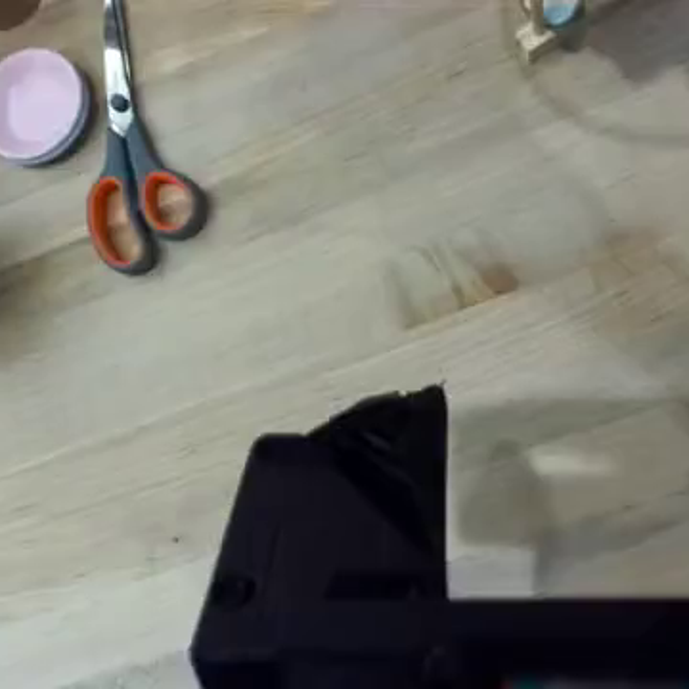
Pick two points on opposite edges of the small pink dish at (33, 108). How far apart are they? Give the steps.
True size ≈ 8.3 cm
Opposite edges: (33, 48), (33, 163)
Apparent size = 163 − 48 = 115 px
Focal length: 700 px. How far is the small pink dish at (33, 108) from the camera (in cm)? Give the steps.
Depth = focal length × true size ÷ apparent size = 700 × 8.3 ÷ 115 = 50.5 cm
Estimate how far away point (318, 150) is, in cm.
45.0
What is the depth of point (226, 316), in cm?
44.4
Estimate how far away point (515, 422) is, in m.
0.404
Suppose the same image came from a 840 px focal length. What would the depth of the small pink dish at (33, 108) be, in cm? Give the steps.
Depth = focal length × true size ÷ apparent size = 840 × 8.3 ÷ 115 = 60.6 cm
